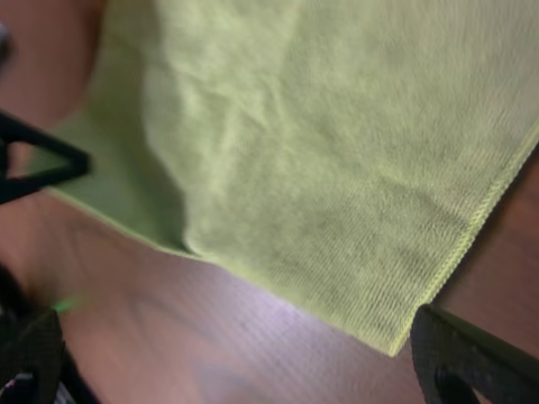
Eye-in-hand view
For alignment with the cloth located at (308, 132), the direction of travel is right.
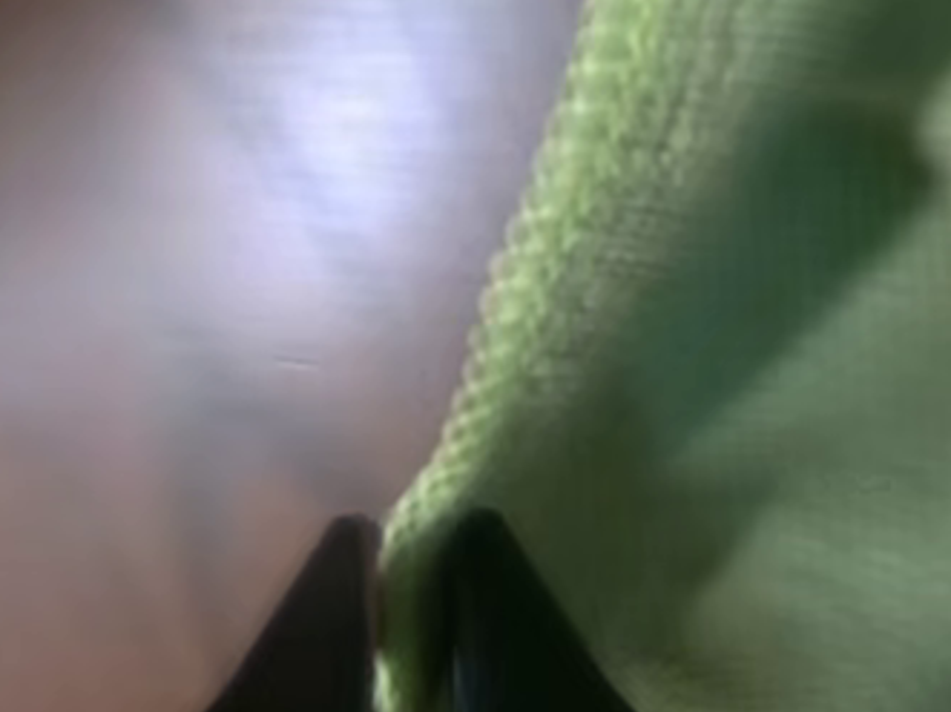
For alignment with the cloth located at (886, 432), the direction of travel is right.
